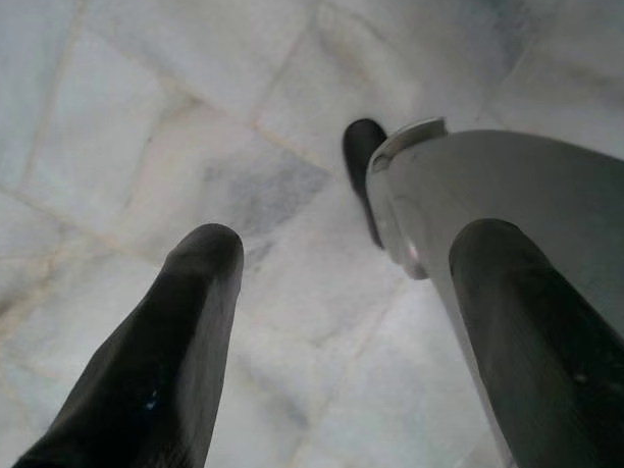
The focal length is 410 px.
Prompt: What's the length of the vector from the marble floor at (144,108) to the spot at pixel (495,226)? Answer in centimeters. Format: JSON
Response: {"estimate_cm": 55.8}

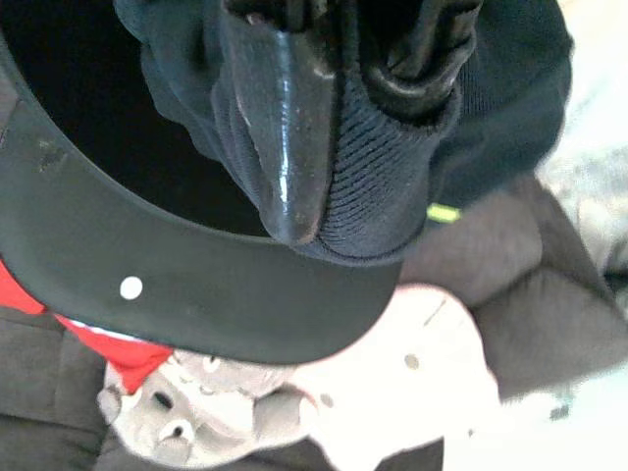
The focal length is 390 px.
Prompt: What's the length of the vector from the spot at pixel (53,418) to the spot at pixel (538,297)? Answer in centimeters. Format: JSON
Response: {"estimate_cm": 94.4}

